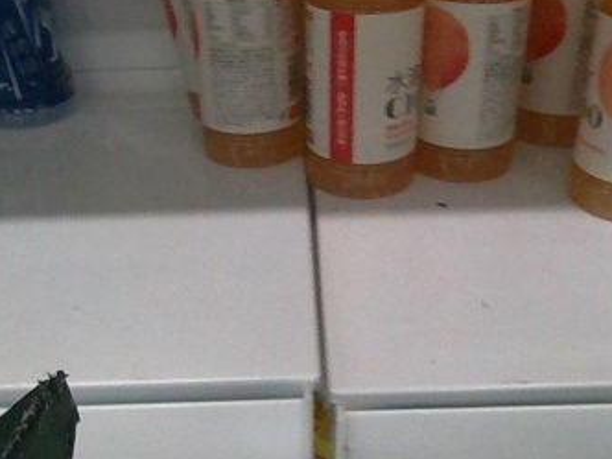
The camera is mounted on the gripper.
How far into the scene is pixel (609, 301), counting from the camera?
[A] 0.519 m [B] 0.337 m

[B] 0.337 m

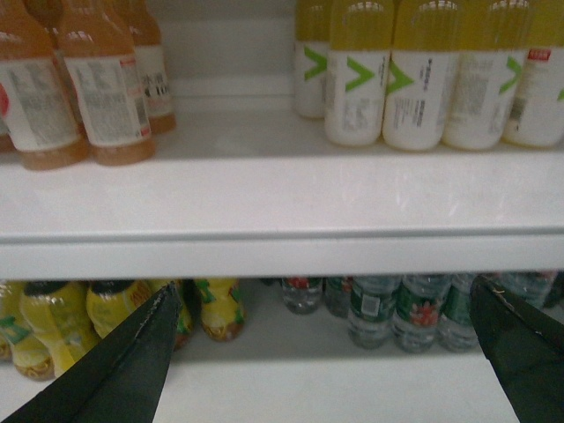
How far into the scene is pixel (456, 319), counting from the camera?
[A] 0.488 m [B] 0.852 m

[A] 0.488 m

